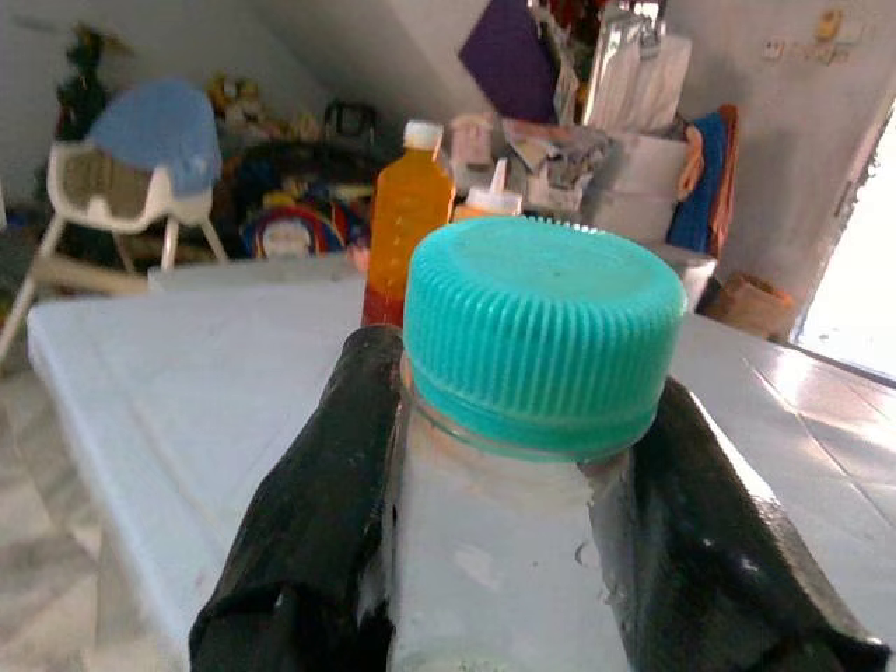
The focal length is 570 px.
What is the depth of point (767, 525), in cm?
6.1
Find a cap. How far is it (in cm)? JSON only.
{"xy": [542, 322], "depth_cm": 5.8}
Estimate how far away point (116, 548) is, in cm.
26.8
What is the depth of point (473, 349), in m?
0.061
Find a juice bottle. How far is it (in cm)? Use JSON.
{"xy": [415, 192], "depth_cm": 44.4}
